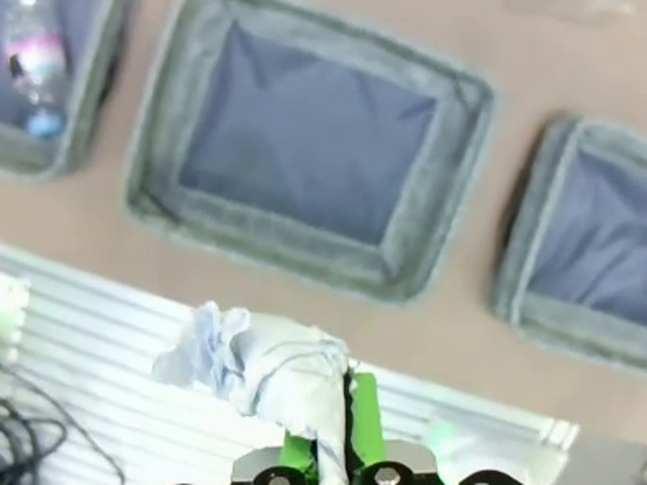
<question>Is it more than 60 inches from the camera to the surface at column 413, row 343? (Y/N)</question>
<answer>N</answer>
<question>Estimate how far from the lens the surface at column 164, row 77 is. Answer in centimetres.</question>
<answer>50.5 centimetres</answer>
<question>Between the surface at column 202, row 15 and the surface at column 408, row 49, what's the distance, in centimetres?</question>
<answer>18.8 centimetres</answer>
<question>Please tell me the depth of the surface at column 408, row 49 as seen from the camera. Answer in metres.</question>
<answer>0.485 metres</answer>
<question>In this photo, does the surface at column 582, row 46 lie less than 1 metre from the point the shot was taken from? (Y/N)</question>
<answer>Y</answer>
